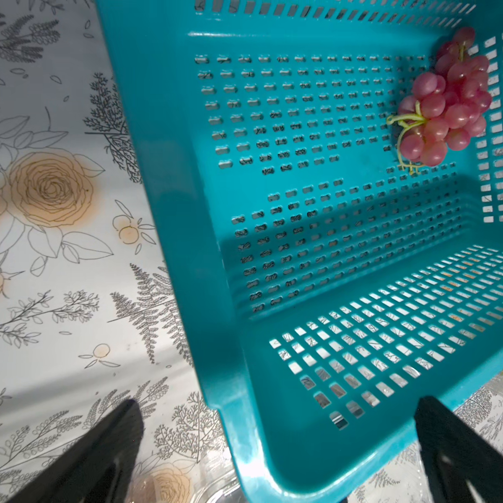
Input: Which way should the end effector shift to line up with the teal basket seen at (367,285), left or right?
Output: right
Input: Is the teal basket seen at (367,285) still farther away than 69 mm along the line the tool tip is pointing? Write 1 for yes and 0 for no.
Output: 1
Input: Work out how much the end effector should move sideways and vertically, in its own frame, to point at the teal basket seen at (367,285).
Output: right by 80 mm; down by 48 mm
